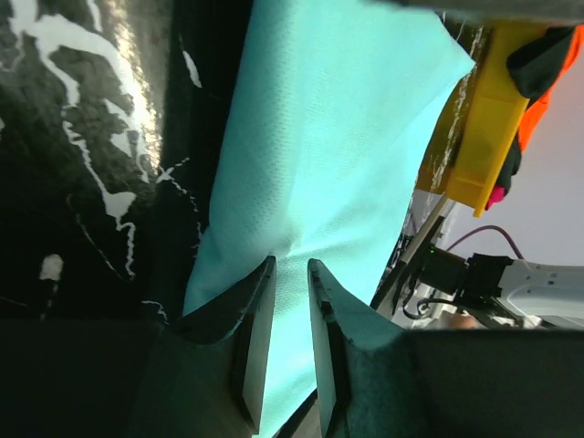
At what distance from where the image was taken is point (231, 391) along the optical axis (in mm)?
71

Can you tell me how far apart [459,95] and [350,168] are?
29.9 cm

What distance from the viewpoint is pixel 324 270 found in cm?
13.1

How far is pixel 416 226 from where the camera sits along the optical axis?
0.474 meters

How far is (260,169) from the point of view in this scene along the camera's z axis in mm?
111

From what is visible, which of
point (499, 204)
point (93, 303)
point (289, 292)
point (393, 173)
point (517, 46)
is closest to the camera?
point (93, 303)

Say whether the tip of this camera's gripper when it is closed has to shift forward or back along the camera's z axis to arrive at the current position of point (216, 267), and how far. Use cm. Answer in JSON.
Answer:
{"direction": "back", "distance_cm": 2.8}

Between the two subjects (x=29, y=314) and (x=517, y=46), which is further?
(x=517, y=46)

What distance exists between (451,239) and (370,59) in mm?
826

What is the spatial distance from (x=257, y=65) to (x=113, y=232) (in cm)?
6.0

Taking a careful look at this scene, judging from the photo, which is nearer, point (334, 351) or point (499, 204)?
point (334, 351)

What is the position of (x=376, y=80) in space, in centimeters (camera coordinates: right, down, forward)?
(3.6, -6.1, 15.4)

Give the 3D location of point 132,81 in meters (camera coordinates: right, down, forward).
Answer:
(-0.037, -0.032, 0.081)

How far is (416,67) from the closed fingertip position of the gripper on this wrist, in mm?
120

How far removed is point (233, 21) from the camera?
0.323ft

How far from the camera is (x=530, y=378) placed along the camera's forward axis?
0.104 feet

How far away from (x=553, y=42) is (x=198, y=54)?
0.426 metres

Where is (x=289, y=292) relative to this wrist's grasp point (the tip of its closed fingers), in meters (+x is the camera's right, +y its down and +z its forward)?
(0.000, 0.012, 0.011)

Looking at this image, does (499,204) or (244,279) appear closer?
(244,279)

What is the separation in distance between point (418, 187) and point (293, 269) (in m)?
0.276

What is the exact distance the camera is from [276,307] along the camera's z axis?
0.509 ft

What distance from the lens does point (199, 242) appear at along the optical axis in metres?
0.121

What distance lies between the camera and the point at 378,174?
199 mm

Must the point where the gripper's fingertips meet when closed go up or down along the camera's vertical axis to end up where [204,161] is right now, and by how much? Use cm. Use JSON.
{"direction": "up", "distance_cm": 3.8}

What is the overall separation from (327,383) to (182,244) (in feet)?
0.203

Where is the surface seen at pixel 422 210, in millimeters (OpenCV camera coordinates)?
(171, -16, 467)

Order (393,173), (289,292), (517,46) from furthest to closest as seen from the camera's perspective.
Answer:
(517,46), (393,173), (289,292)
